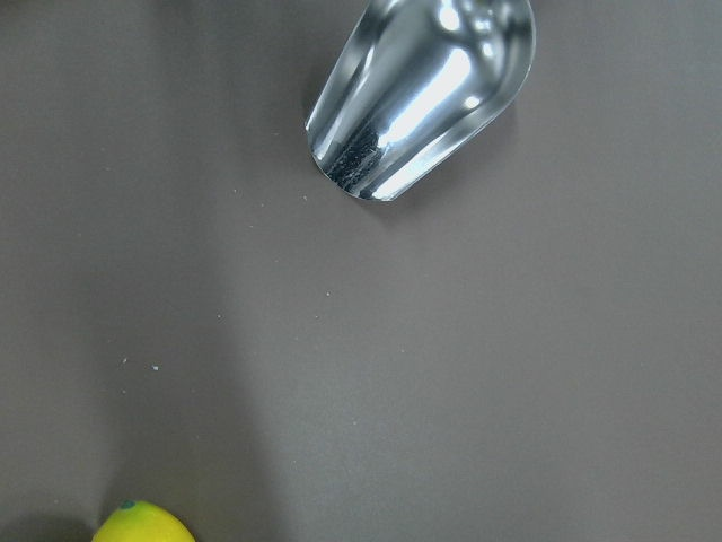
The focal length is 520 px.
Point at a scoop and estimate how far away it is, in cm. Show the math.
Pixel: (423, 90)
Endpoints: (346, 45), (487, 124)
Apparent span = sqrt((487 - 346)**2 + (124 - 45)**2) = 162 px
Physical span ~ 9.5 cm
Distance = focal length * physical span / apparent span = 520 * 9.5 / 162 = 30.5 cm
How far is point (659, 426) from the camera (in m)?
0.362
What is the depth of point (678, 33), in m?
0.344
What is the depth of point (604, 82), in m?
0.343
